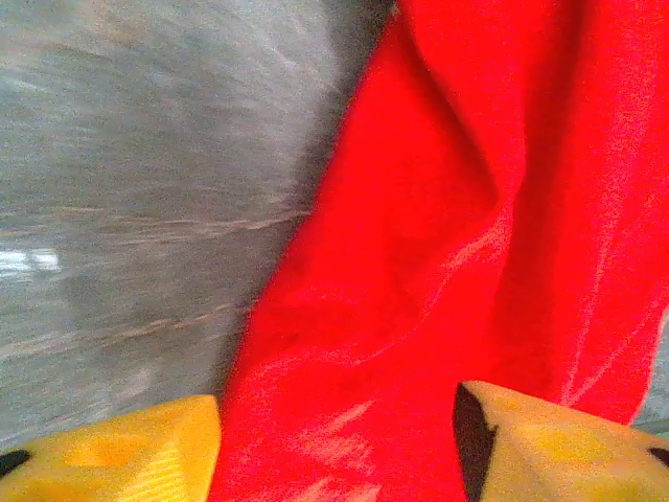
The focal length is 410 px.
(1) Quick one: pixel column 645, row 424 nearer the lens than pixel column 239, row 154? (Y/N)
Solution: N
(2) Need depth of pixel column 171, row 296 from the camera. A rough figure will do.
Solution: Estimated at 4 inches.
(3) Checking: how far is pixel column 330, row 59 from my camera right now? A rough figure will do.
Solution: Roughly 4 inches.
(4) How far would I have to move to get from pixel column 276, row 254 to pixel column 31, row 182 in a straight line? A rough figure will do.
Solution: Around 2 inches.
